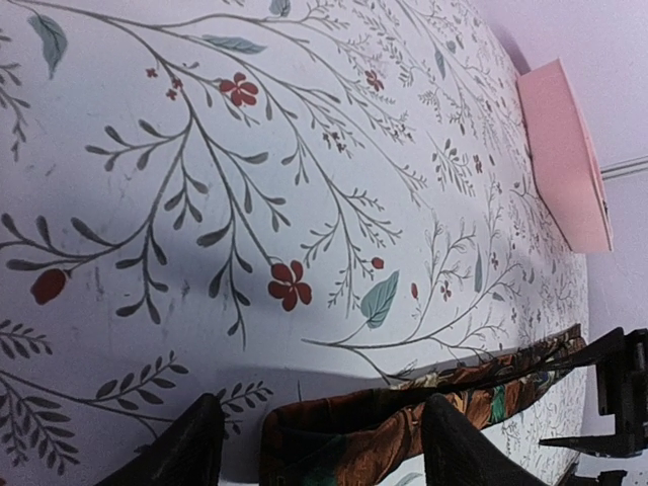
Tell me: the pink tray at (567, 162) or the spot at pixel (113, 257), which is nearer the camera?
That's the spot at pixel (113, 257).
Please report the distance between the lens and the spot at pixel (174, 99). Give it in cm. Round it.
Looks like 10 centimetres.
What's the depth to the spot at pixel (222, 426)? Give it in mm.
93 millimetres, roughly.
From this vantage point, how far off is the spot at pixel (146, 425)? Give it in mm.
That's 81 millimetres.
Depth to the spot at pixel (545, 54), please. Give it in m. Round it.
Depth: 0.47 metres.
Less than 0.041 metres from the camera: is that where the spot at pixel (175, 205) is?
Nope.
